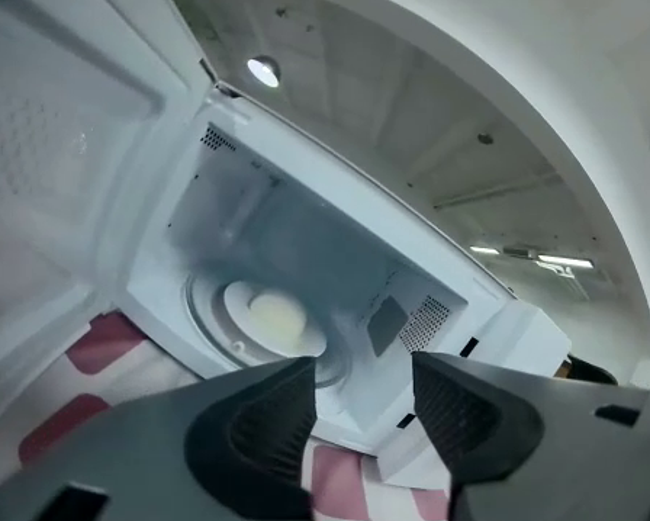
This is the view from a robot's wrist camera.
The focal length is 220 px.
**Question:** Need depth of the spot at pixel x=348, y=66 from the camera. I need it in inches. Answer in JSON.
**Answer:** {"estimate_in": 113.2}

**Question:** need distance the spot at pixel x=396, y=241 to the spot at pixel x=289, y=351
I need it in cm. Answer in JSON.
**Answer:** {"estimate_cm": 18.3}

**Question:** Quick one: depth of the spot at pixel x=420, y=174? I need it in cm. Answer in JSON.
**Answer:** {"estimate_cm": 476.0}

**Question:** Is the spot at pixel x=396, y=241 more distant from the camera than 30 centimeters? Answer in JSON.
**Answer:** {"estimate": false}

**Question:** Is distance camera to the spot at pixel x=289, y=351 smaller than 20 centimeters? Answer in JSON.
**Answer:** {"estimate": false}

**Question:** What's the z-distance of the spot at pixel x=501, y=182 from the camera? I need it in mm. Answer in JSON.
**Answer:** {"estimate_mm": 2926}

